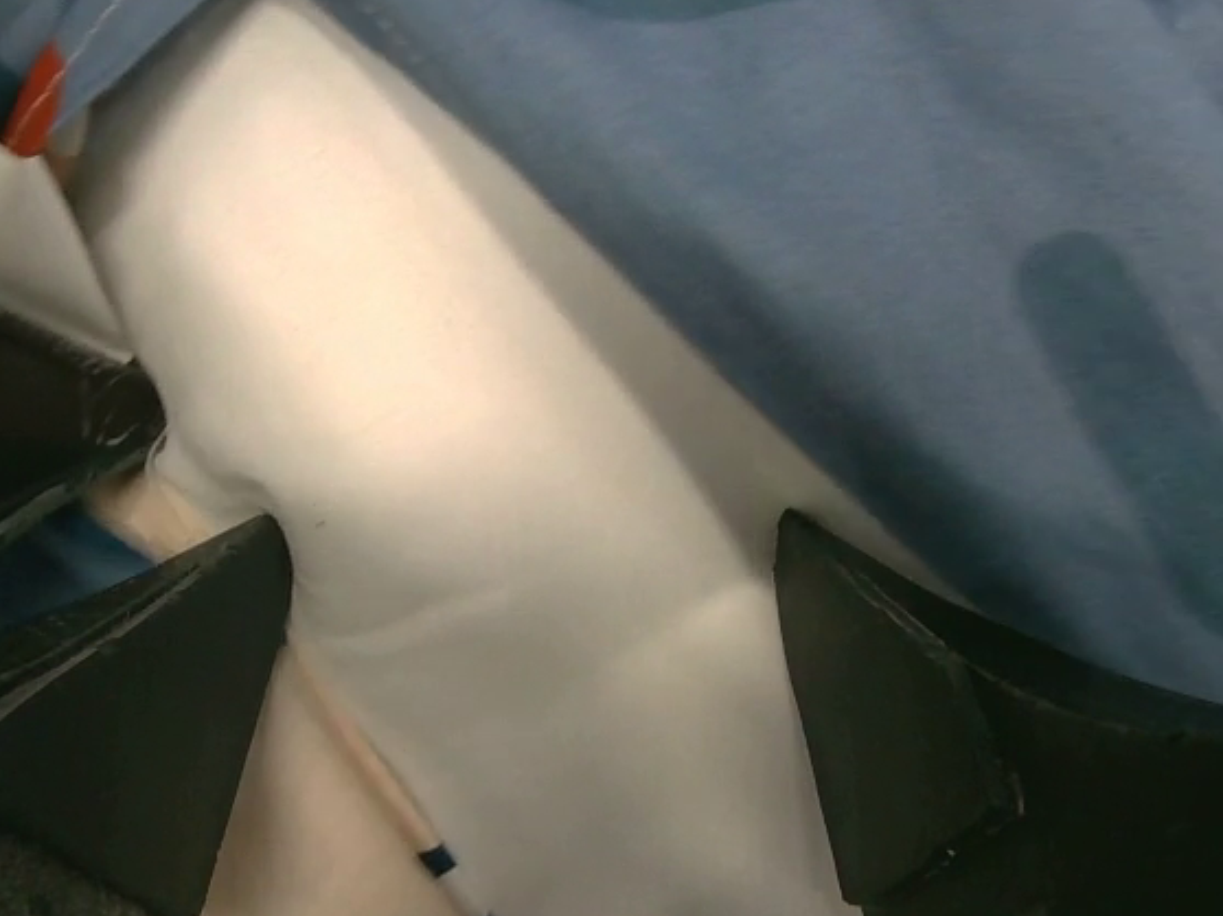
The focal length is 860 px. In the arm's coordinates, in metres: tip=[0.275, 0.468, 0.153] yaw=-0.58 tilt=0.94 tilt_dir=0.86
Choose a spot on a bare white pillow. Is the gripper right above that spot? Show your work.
Bare white pillow: pixel (500, 524)
Spot straight below the gripper: (530, 538)
Offset right in the picture: about -0.006 m
Offset up in the picture: about 0.003 m
Picture right, in the arm's axes = (cos(yaw), sin(yaw)) = (cos(-0.58), sin(-0.58)) = (0.836, -0.548)
Picture up, in the arm's axes = (-sin(yaw), cos(yaw)) = (0.548, 0.836)
Move = offset right * picture right + offset up * picture up = -0.006 * (0.836, -0.548) + 0.003 * (0.548, 0.836) = (-0.003, 0.006) m
Goal = tip + move = (0.275, 0.468) + (-0.003, 0.006) = (0.272, 0.474) m
Distance to move = sqrt((-0.003)^2 + 0.006^2) = 0.007 m
Lined up (within 0.02 m)? 0.007 < 0.02, so yes
